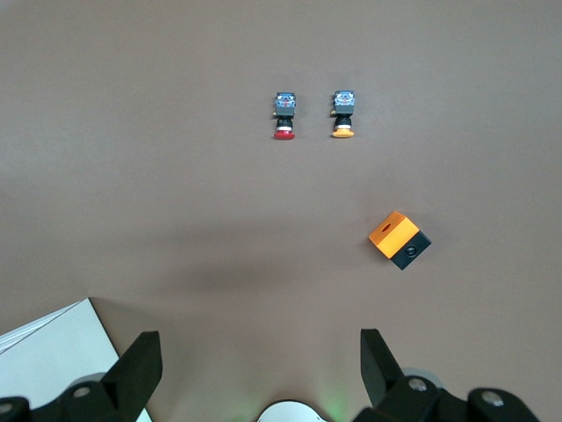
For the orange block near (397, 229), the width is seven centimetres.
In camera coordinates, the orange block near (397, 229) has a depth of fifty-eight centimetres.
